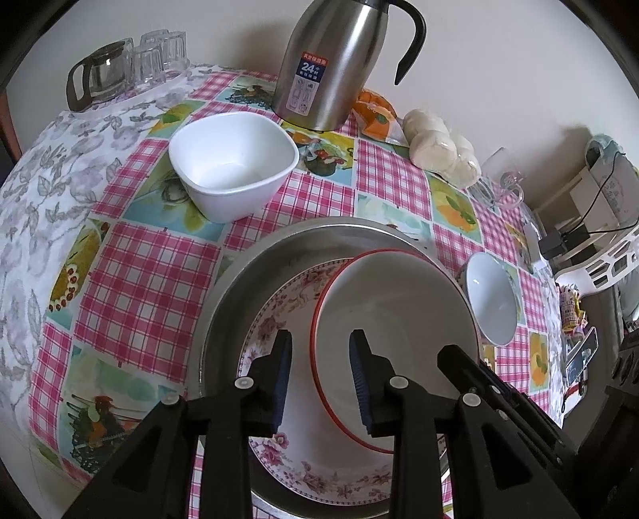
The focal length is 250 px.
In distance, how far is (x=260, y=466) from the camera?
0.337 feet

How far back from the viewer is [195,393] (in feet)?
0.35

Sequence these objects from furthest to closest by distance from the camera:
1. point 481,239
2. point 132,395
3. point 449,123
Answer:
1. point 449,123
2. point 481,239
3. point 132,395

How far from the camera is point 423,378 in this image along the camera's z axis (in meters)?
0.15

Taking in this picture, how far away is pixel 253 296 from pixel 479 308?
0.28m

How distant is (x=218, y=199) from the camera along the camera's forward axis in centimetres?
16.7

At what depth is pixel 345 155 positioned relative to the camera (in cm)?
31.2

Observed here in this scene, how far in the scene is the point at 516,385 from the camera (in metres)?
0.26

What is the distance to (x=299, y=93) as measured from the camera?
26.5 cm

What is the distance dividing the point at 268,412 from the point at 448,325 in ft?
0.42

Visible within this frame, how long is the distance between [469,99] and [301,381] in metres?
0.61

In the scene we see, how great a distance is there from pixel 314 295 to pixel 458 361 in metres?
0.10

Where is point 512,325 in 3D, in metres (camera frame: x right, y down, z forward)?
(0.236, 0.062, 0.225)

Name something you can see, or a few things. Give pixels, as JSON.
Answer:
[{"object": "small glass pot", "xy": [96, 76]}]

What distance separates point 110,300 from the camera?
0.505ft

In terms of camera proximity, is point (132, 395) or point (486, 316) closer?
point (132, 395)

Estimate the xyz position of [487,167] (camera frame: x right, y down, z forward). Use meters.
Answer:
(0.330, -0.209, 0.361)

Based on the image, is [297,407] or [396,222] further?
[396,222]
